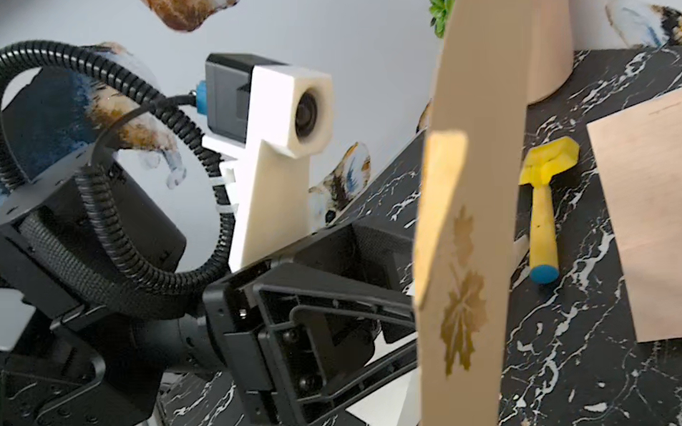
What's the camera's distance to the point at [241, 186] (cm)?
22.6 centimeters
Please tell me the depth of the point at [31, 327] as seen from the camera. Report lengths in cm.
27.7 centimeters
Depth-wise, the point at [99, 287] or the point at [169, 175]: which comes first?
the point at [99, 287]
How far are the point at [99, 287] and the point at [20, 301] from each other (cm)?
8.2 centimeters
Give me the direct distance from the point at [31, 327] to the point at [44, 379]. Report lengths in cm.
3.1 centimeters
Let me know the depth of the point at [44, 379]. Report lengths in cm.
25.8 centimeters
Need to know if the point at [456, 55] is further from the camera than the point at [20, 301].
no
